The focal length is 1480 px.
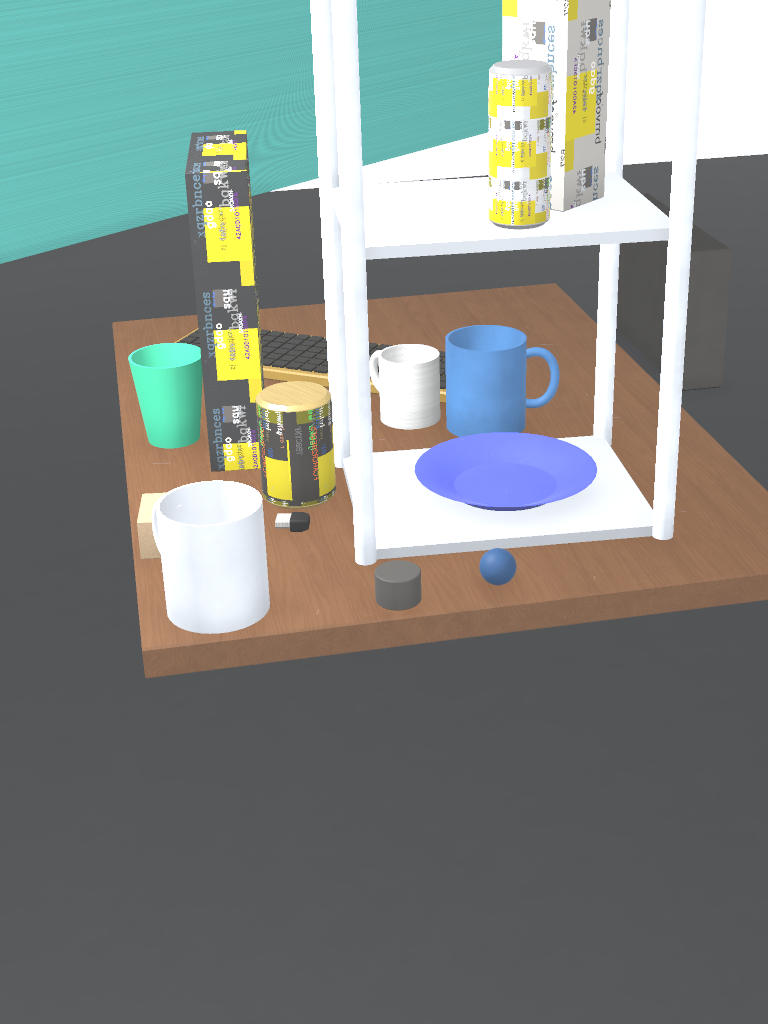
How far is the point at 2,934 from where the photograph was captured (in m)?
2.069

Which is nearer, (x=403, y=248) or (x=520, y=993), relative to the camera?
(x=403, y=248)

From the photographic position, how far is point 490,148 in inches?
49.53

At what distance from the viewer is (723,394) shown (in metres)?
3.807

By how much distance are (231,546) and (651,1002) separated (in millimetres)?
1036

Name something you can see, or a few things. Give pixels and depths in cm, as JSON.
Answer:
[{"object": "mug", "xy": [212, 556], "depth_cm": 122.1}, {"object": "plate", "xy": [505, 470], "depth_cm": 150.0}]

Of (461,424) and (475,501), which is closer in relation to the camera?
(475,501)

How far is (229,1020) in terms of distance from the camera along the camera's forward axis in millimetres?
1911

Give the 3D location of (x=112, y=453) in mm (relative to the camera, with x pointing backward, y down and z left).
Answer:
(-3580, -141, 656)

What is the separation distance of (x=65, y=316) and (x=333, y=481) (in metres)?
3.253

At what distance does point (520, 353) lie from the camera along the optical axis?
158.1 centimetres

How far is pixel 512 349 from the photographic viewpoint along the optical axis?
156.9cm

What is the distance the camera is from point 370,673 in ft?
8.704

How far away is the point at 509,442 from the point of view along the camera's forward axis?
1533 millimetres

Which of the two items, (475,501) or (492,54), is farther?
(492,54)

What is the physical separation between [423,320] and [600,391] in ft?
1.557

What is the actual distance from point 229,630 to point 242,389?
1.134 ft

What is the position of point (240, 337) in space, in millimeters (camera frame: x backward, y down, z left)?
(-1492, -176, 144)
